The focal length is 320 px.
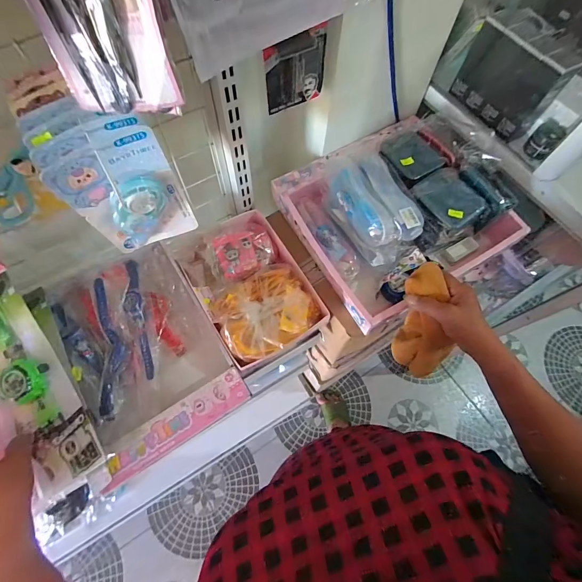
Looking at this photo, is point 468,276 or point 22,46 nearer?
point 22,46

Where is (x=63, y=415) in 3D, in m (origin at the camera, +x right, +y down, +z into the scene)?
(-0.292, 0.160, 0.415)

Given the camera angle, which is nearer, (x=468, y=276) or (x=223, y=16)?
(x=223, y=16)

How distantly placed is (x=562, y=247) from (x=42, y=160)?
0.87 metres

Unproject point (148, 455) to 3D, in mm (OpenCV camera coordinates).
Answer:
(-191, 222, 434)

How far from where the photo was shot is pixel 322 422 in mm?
1195

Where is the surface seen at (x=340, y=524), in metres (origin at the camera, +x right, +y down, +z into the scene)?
(0.035, 0.163, 0.226)

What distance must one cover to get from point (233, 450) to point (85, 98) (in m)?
1.16

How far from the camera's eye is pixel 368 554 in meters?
0.20

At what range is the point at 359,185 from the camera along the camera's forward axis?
0.52 metres

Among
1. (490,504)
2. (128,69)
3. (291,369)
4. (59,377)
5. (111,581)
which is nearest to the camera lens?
(490,504)

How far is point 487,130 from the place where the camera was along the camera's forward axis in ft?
1.80

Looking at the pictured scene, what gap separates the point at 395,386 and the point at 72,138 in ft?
4.09

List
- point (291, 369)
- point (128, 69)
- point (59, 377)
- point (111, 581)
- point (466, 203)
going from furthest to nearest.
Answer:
point (111, 581) > point (291, 369) > point (466, 203) > point (59, 377) > point (128, 69)

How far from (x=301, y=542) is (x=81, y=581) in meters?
1.25

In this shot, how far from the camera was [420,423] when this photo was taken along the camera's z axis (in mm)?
1212

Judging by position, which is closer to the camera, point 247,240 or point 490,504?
point 490,504

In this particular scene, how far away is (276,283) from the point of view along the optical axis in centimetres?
51.9

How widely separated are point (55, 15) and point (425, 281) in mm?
445

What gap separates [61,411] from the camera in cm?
41.5

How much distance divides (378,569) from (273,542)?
0.07 m

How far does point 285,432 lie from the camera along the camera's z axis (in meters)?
1.19

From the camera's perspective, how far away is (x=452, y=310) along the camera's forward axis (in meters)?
0.41
